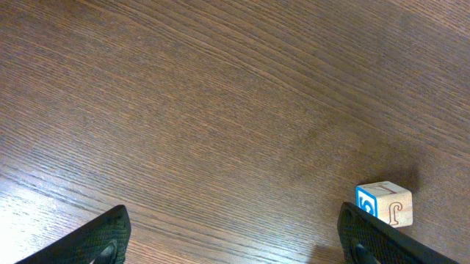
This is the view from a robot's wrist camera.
What is the fingertip distance to the cube at (382, 198)? No need to be exact.
Answer:
6in
